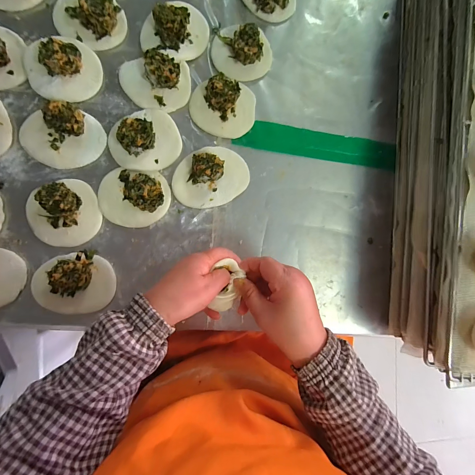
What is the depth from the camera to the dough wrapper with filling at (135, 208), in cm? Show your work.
Edges: (97, 197), (171, 197)
Actual size across the view ≈ 9.8 cm
Size in pixels = 171 − 97 = 74 px
Focal length ≈ 270 px
Distance from the camera = focal length × actual size / size in pixels = 270 × 9.8 / 74 = 35.8 cm
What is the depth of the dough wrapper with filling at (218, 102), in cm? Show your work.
Edges: (188, 105), (255, 105)
Actual size across the view ≈ 9.4 cm
Size in pixels = 255 − 188 = 67 px
Distance from the camera = focal length × actual size / size in pixels = 270 × 9.4 / 67 = 37.9 cm
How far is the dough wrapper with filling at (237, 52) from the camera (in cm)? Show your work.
Edges: (210, 52), (272, 52)
Actual size across the view ≈ 8.9 cm
Size in pixels = 272 − 210 = 62 px
Distance from the camera = focal length × actual size / size in pixels = 270 × 8.9 / 62 = 38.8 cm
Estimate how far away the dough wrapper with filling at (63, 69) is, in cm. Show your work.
Edges: (25, 69), (102, 69)
Actual size across the view ≈ 10.1 cm
Size in pixels = 102 − 25 = 77 px
Distance from the camera = focal length × actual size / size in pixels = 270 × 10.1 / 77 = 35.4 cm
